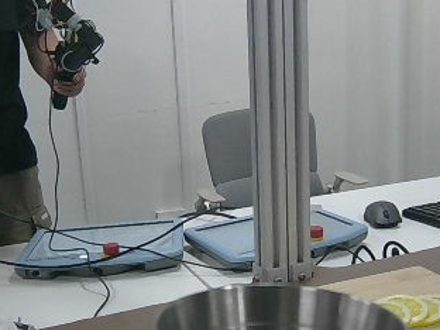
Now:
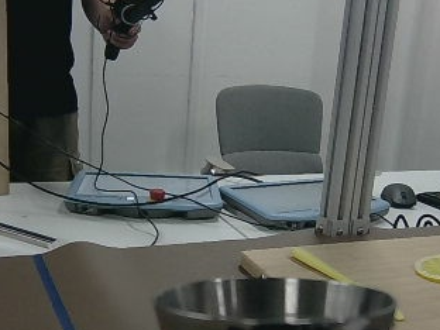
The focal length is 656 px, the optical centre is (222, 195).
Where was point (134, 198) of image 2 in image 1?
[87, 255]
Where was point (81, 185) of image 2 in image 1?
[35, 247]
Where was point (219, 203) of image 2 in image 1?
[179, 250]
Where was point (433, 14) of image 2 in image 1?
[420, 12]
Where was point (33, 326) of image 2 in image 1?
out of view
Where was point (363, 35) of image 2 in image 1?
[267, 62]
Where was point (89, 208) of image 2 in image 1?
[40, 272]
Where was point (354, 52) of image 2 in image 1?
[261, 82]
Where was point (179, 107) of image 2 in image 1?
[171, 141]
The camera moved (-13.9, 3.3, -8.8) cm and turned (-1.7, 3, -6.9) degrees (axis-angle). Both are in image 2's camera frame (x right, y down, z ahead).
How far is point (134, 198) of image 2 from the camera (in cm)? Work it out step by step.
Same point in image 1: (87, 255)
Lens distortion: small
With the camera's turn undone = (87, 255) rotated by (1.7, -3, 6.9) degrees = (46, 217)
Disparity in x = 46 - 134 = -88 px
Pixels from centre = 46 - 222 = -176 px
Depth = (focal length * move right - pixels from centre * move ahead) / disparity = (656 * (-13.9) - (-176) * (-8.8)) / (-88) = (-9118.4 - 1548.8) / (-88) = -10667.2 / (-88) = 121.2 cm
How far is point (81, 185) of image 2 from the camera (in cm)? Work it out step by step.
Same point in image 1: (35, 247)
Lens distortion: small
With the camera's turn undone = (35, 247) rotated by (1.7, -3, 6.9) degrees = (-6, 203)
Disparity in x = -6 - 81 = -87 px
Pixels from centre = -6 - 222 = -228 px
Depth = (focal length * move right - pixels from centre * move ahead) / disparity = (656 * (-13.9) - (-228) * (-8.8)) / (-87) = (-9118.4 - 2006.4) / (-87) = -11124.8 / (-87) = 127.9 cm
